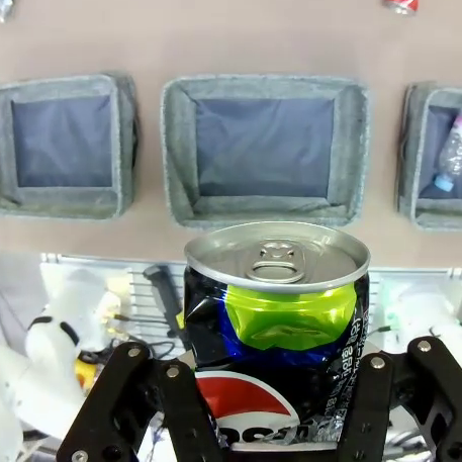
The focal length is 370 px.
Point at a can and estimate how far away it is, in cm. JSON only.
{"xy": [276, 295], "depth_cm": 10.5}
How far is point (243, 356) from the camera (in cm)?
10.8
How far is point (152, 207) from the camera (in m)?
0.606
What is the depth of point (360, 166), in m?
0.518
